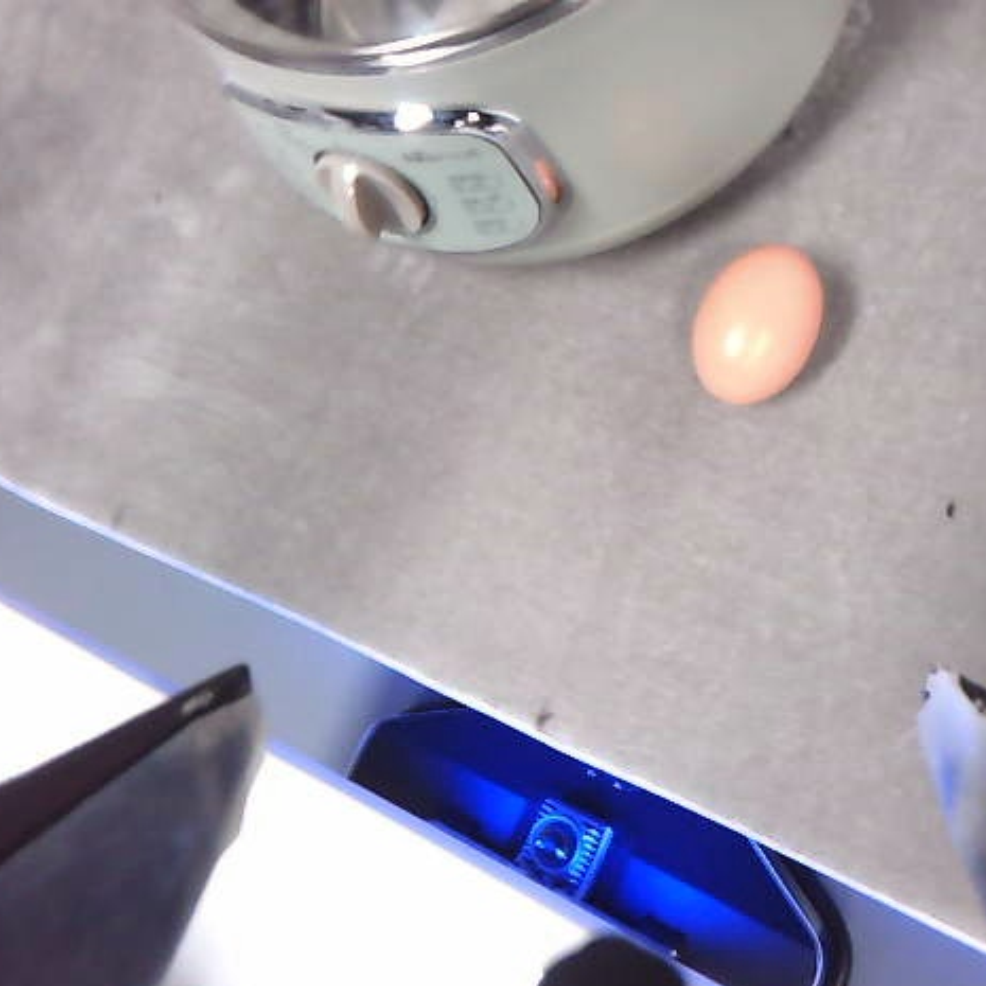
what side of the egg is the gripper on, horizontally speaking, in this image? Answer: left
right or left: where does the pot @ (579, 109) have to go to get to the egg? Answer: right
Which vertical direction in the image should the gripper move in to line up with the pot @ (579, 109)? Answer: up
